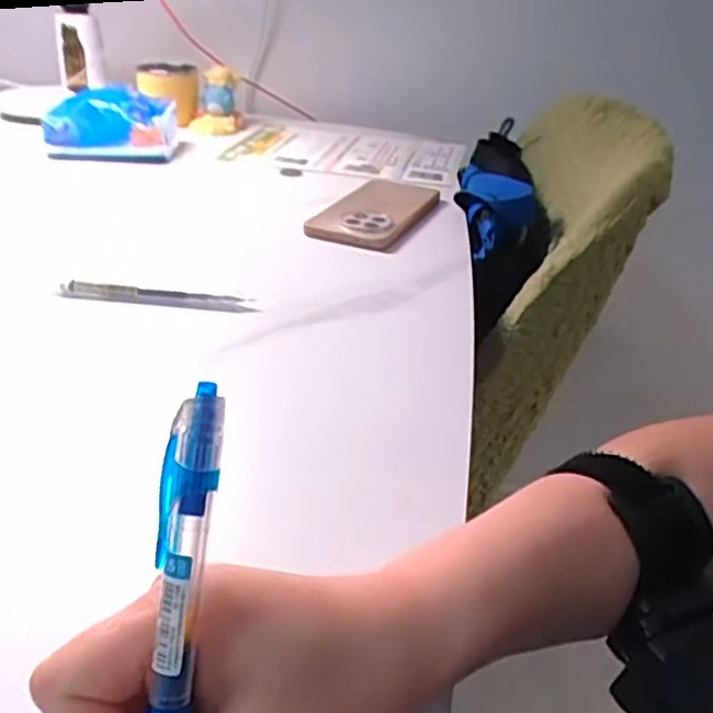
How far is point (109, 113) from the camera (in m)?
0.733
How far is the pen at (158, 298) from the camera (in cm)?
48.8
